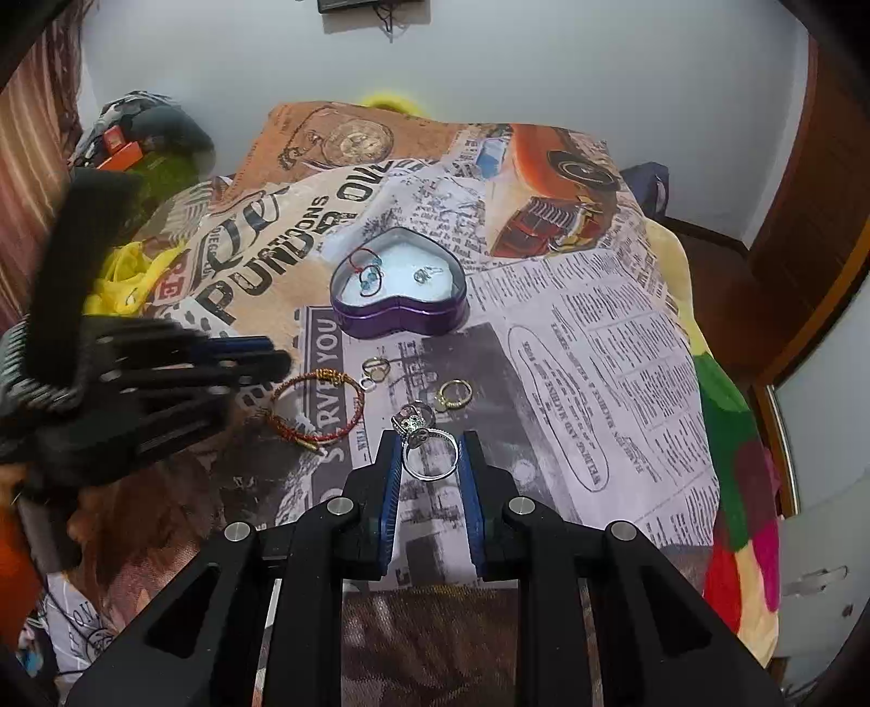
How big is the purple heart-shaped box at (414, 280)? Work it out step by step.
Real span ≈ 10.2 cm
Edges: (330, 285), (465, 278)
Span in pixels = √((465 - 330)² + (285 - 278)²) = 135 px
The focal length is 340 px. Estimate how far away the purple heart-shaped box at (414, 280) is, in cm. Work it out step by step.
Distance = focal length · real span / span in pixels = 340 · 10.2 / 135 = 25.7 cm
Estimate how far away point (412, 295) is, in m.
0.24
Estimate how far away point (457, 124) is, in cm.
70.2
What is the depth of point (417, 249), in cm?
26.9
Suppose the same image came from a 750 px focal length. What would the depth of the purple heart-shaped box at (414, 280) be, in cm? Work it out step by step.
Distance = focal length · real span / span in pixels = 750 · 10.2 / 135 = 56.7 cm
